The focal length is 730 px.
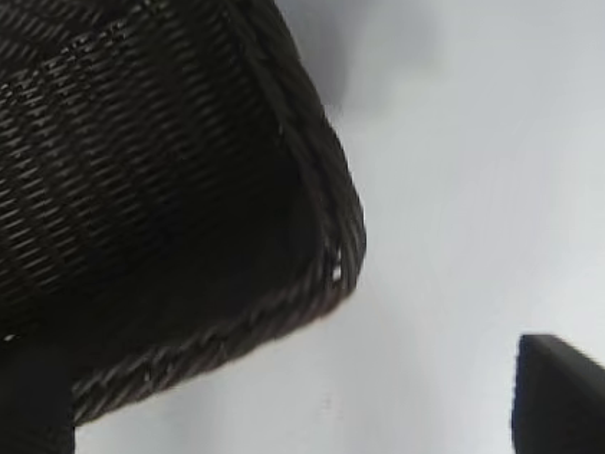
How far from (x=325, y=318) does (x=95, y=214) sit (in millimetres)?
118

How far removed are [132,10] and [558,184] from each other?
0.669 feet

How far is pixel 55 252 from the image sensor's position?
1.147 feet

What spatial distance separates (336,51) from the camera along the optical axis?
32.9 cm

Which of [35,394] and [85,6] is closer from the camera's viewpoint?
[35,394]

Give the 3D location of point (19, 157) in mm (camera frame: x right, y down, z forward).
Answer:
(-137, -34, 352)

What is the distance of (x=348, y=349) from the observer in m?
0.33

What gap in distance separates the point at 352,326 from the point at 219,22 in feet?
0.49

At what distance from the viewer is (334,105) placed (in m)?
0.33

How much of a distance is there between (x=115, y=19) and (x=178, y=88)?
0.151 feet

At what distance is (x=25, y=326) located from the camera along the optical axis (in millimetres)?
352

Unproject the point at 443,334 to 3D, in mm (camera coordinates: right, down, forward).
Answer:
(60, 46, 321)

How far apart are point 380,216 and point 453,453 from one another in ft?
0.35

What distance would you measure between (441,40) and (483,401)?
0.15 meters

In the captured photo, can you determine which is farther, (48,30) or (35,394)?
(48,30)

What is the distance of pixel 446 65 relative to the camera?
31.9 centimetres

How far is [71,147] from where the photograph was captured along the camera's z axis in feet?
1.14

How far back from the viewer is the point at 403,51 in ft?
1.06

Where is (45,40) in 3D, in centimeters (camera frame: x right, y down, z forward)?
(-11.9, -8.6, 33.7)

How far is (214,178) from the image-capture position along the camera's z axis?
33.1 cm

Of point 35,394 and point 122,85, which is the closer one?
point 35,394
